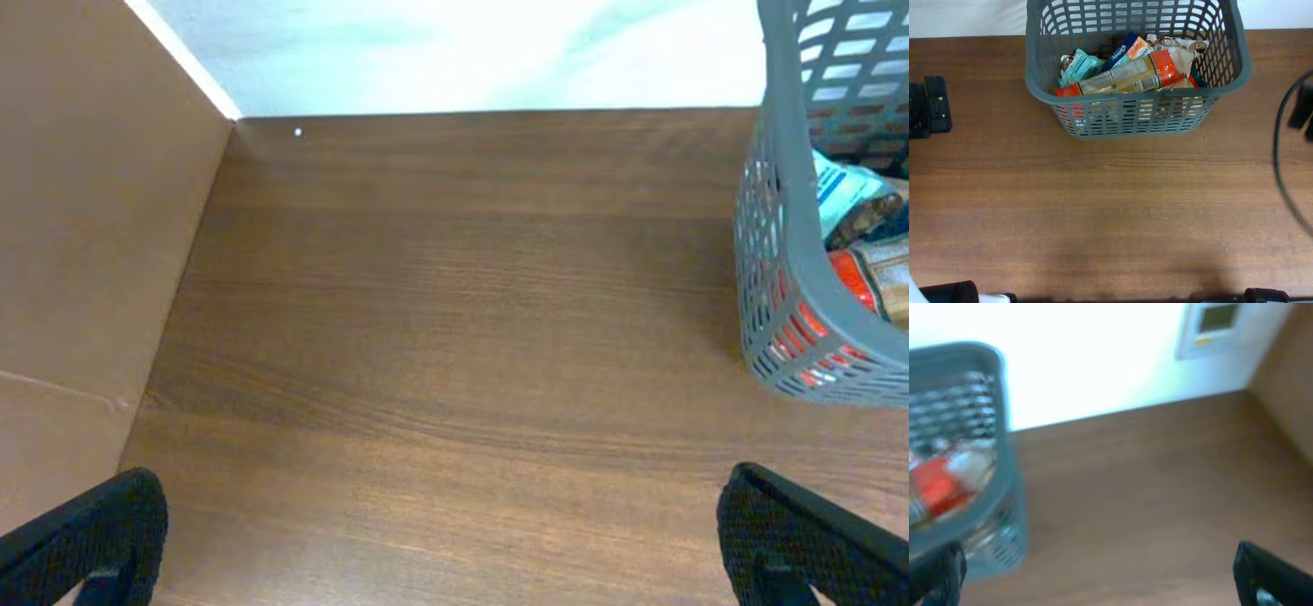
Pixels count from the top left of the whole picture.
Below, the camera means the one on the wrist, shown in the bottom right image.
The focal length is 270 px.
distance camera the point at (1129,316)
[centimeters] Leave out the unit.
50.7
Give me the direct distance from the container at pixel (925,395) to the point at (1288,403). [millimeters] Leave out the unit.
735
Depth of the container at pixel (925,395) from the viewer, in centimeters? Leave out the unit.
41.4
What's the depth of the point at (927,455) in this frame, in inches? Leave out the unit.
19.2
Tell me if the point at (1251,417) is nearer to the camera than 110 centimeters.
yes
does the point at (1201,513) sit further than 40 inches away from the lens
no
